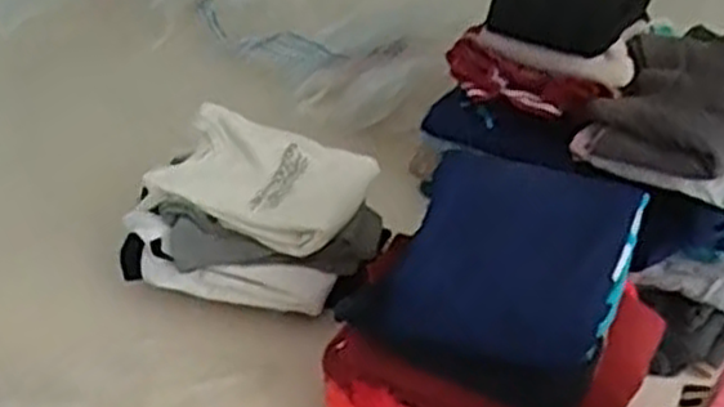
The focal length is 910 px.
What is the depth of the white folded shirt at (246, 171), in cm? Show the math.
Opposite edges: (149, 170), (336, 234)
True span ≈ 25.0 cm
Span in pixels = √((336 − 149)² + (234 − 170)²) = 198 px
Depth = focal length × true span ÷ span in pixels = 910 × 25.0 ÷ 198 = 114.9 cm
